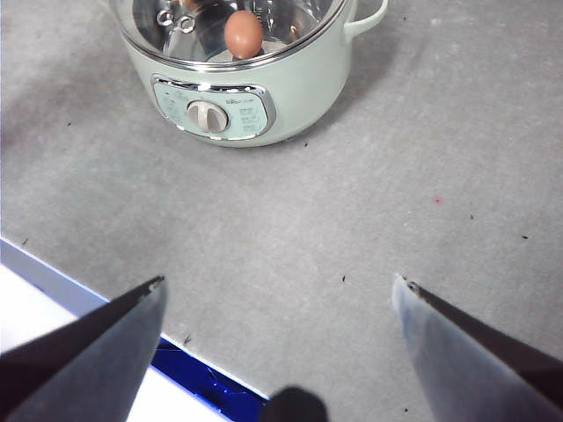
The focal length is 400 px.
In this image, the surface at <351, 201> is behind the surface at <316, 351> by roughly 6 cm.
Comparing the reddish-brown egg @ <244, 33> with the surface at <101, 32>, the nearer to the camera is the reddish-brown egg @ <244, 33>.
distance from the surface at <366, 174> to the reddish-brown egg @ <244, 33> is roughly 20 cm
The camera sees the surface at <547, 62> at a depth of 49 cm.
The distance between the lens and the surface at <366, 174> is 44 cm.
